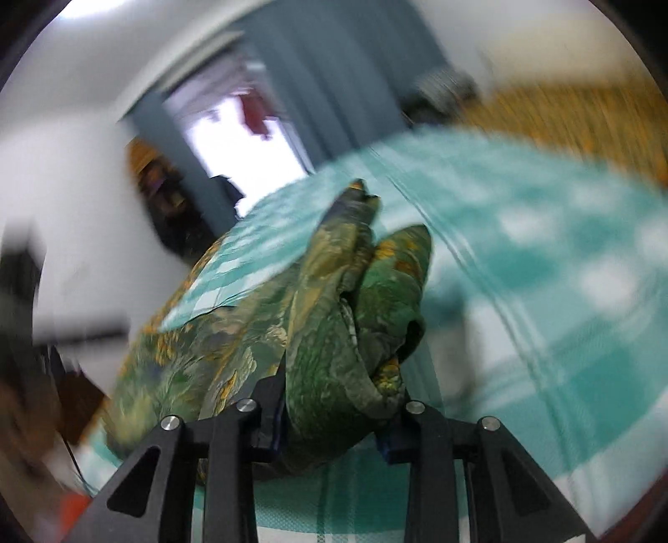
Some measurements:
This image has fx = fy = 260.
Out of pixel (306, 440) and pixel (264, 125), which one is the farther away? pixel (264, 125)
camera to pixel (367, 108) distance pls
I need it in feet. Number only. 5.9
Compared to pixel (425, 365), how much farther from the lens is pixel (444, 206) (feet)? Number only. 0.8
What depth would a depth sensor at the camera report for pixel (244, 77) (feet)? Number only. 8.0
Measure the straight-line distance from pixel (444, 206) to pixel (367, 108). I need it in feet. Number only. 6.5
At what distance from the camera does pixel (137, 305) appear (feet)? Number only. 5.7
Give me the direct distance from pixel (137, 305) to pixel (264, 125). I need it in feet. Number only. 9.1
